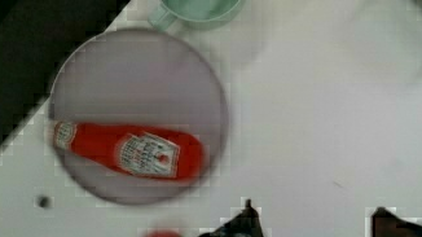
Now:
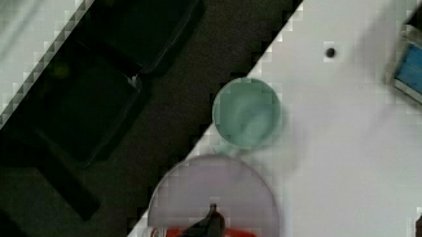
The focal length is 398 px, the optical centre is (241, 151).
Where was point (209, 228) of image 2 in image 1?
on the gripper
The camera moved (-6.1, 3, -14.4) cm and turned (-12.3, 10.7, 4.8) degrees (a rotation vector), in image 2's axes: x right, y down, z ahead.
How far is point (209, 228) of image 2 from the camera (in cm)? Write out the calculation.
In image 1: it moves with the camera, so can't triangulate
Depth by eye ≈ 13.6 cm
